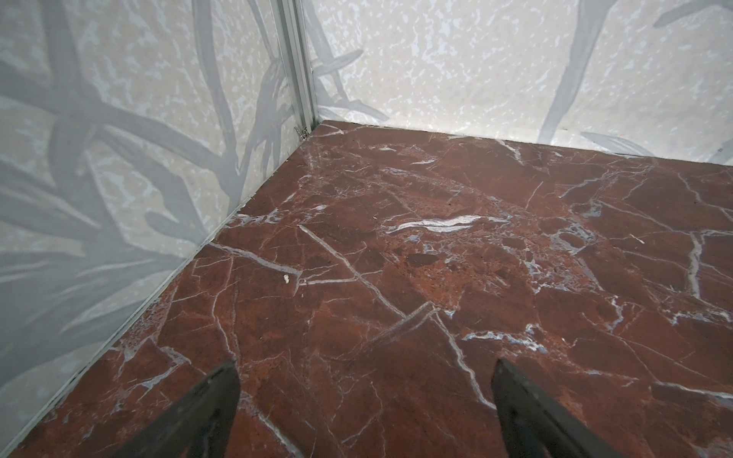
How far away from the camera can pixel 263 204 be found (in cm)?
29.4

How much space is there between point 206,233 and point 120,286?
9.9 centimetres

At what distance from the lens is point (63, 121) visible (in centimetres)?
19.4

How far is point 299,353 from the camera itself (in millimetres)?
182

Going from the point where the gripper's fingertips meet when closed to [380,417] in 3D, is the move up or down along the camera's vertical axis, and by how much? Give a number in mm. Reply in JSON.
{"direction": "down", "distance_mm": 56}

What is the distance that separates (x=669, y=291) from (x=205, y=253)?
0.398 m

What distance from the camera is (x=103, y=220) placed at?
0.747ft

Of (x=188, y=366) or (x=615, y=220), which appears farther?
(x=615, y=220)

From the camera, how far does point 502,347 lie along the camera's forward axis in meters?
0.179

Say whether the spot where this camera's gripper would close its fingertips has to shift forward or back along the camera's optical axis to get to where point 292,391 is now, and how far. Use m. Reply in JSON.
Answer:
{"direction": "forward", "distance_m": 0.073}

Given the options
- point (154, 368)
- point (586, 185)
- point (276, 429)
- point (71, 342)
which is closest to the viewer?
point (276, 429)

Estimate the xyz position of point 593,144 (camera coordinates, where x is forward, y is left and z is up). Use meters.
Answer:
(0.373, -0.331, 0.114)

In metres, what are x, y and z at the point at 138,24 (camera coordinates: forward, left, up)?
(0.227, 0.200, 0.168)

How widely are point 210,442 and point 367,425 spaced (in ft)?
0.329

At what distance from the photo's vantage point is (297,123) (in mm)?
466

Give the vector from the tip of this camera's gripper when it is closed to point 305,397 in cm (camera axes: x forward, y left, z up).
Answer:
(7.0, 3.7, -5.1)

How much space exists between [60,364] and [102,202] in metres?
0.132

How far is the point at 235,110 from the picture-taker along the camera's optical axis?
1.116ft

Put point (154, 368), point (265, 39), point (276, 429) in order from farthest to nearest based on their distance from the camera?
1. point (265, 39)
2. point (154, 368)
3. point (276, 429)

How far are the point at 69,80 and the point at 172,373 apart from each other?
21.8cm

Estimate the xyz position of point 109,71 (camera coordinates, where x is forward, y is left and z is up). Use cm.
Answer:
(21.4, 21.3, 12.2)

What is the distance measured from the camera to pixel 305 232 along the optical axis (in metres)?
0.263

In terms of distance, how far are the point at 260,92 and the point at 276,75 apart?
46mm

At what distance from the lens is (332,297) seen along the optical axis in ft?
0.694

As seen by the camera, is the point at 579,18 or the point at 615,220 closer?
the point at 615,220

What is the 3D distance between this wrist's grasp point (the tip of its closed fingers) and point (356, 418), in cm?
8.4
